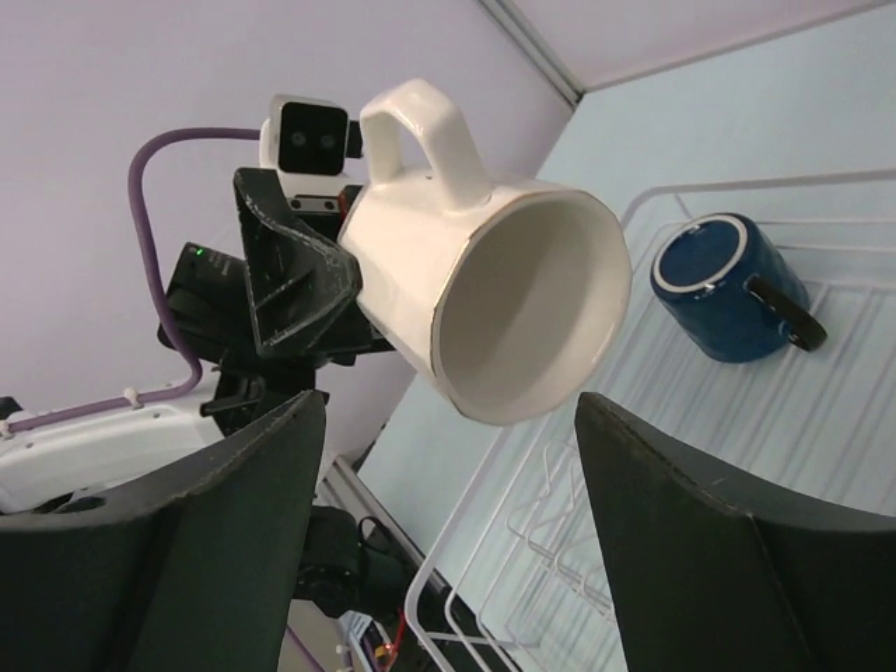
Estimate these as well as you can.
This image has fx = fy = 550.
Q: To slide the cream-white mug @ (496, 279) away from the dark blue mug @ (720, 276), which way do I push it, right or left, from the camera's view? Answer in JSON.
A: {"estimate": "left"}
Q: If the cream-white mug @ (496, 279) and the dark blue mug @ (720, 276) were packed into a tray keeping their left-to-right order from the photo, which end would the dark blue mug @ (720, 276) go in, left or right? Answer in JSON.
A: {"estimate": "right"}
Q: If a photographer sorted just the cream-white mug @ (496, 279) and the dark blue mug @ (720, 276) into near and far layers, would the cream-white mug @ (496, 279) go in the foreground or the background? Answer in JSON.
A: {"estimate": "the foreground"}
